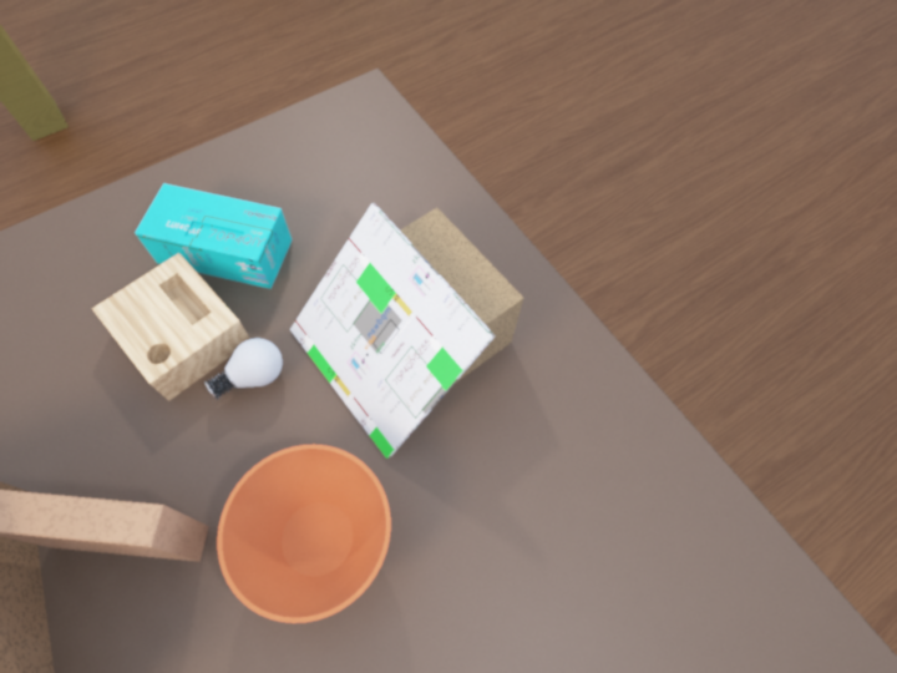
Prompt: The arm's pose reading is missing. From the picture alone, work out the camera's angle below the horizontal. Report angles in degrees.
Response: 64 degrees

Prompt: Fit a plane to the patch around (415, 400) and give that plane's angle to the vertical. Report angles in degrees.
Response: 45 degrees

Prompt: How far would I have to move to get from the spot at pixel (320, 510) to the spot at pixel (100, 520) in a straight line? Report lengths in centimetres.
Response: 13 cm

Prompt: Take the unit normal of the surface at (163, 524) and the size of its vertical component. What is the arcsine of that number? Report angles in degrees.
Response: 1 degree

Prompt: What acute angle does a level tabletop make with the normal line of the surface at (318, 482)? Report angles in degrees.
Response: 37 degrees

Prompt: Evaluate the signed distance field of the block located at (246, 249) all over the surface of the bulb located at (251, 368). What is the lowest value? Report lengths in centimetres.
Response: 6 cm

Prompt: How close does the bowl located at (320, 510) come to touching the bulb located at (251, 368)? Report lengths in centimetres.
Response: 7 cm

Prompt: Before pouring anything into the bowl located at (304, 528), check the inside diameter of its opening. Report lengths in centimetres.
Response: 10 cm

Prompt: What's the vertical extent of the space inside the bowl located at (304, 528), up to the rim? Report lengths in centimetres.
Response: 4 cm

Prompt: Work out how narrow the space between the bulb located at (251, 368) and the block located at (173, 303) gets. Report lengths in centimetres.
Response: 1 cm

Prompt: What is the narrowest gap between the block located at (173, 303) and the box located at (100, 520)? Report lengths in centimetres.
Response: 9 cm

